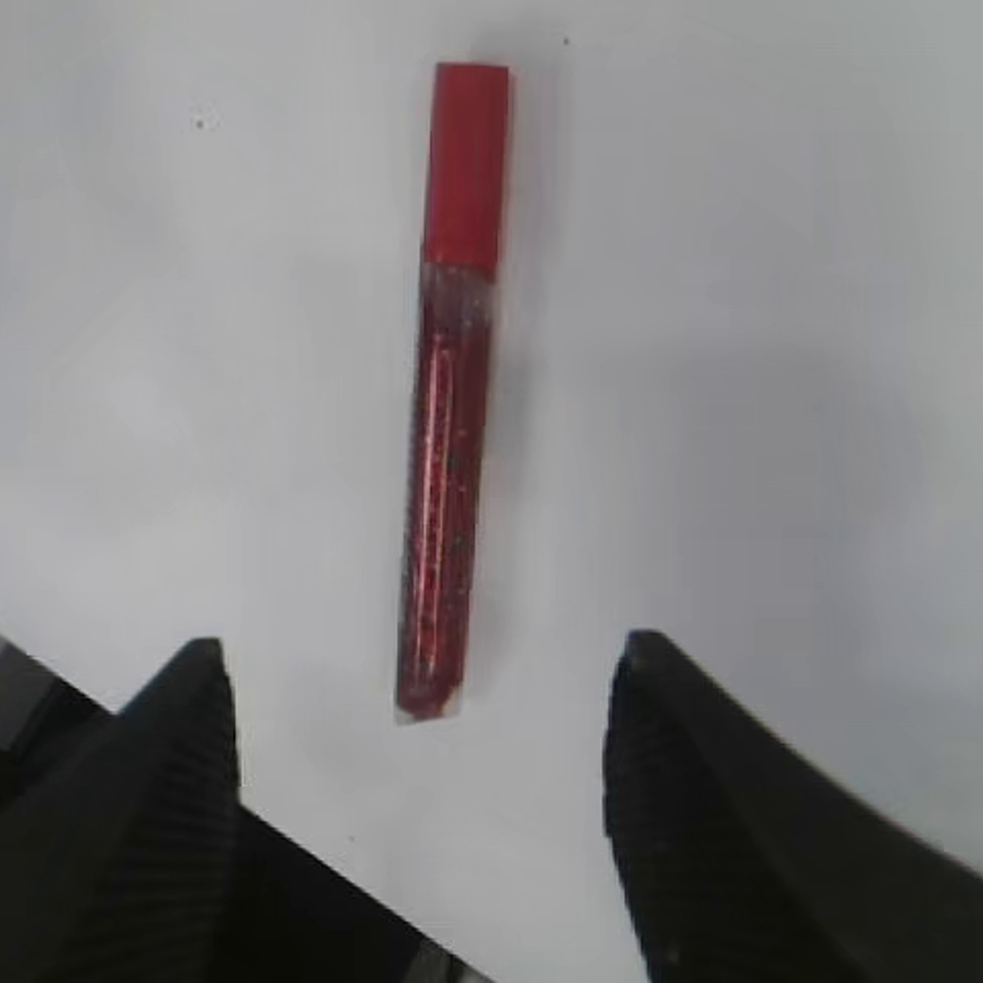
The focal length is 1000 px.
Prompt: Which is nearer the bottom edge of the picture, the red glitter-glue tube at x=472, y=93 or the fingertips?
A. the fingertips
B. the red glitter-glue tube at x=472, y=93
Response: A

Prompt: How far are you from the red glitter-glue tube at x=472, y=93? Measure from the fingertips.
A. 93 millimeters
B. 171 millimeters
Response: A

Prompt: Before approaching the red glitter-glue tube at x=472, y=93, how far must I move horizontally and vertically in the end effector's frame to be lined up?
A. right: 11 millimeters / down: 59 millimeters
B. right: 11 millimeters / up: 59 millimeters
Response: B

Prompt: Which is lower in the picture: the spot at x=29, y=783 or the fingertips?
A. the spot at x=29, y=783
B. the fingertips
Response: A

